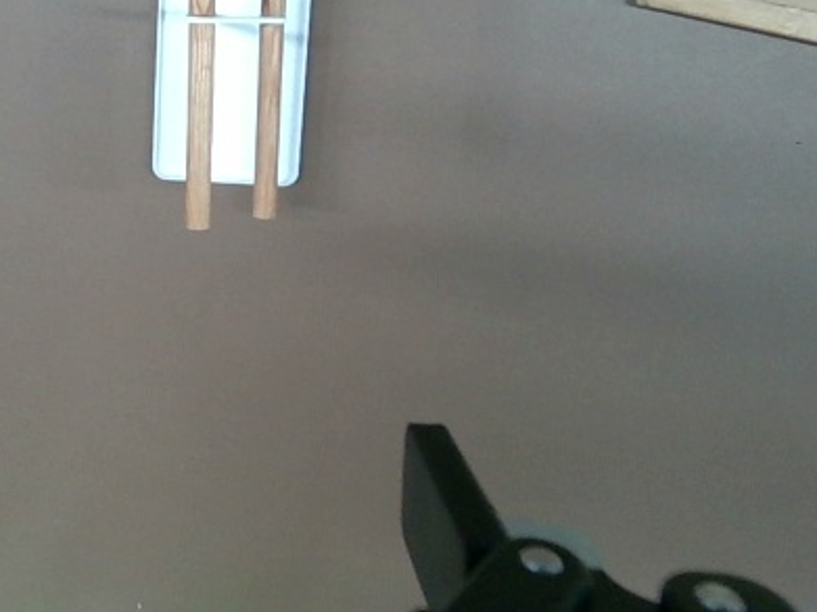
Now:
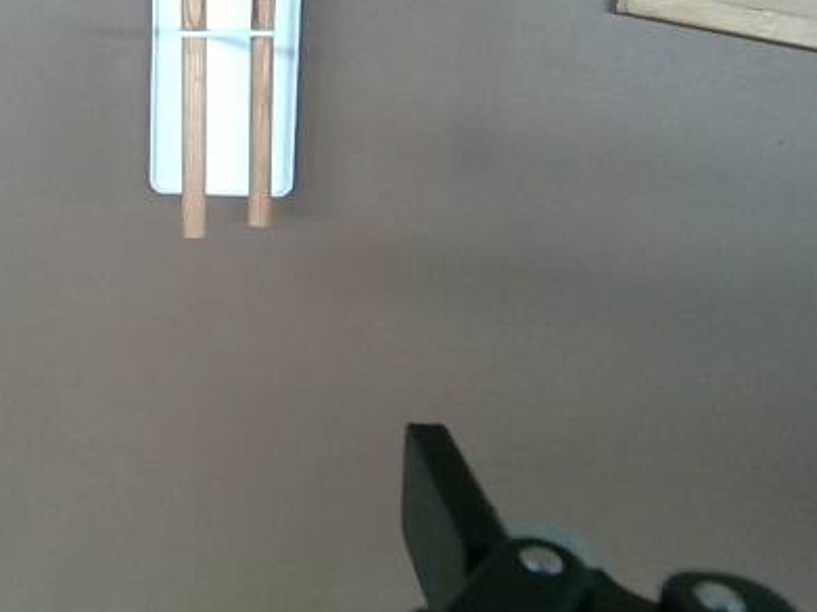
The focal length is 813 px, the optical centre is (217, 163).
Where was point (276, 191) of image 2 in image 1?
[282, 180]
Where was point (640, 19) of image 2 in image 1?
[660, 13]
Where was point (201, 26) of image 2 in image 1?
[210, 11]
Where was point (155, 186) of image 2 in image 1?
[158, 173]
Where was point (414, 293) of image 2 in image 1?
[420, 287]
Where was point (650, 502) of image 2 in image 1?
[651, 501]
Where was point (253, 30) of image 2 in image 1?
[263, 17]
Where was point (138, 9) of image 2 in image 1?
out of view
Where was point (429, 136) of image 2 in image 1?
[440, 128]
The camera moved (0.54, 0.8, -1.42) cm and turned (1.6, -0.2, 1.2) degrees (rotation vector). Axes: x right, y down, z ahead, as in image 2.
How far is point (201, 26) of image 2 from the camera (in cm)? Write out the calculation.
Same point in image 1: (210, 11)
Lens distortion: small
With the camera's turn undone = (210, 11) rotated by (-1.6, 0.2, -1.2) degrees = (210, 35)
Shift in x = 210 - 201 = 9 px, too small to triangulate
Depth: about 46.0 cm
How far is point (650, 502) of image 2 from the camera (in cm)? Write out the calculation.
Same point in image 1: (651, 501)
Lens distortion: small
With the camera's turn undone = (651, 501) rotated by (-1.6, 0.2, -1.2) degrees = (667, 519)
Shift in x = 667 - 650 = 17 px
Pixels from centre = 667 - 217 = 450 px
Depth = (focal length * move right - pixels from centre * move ahead) / shift = (813 * 0.54 - 450 * (-1.42)) / 17 = (439.02 - (-639)) / 17 = 1078.02 / 17 = 63.4 cm
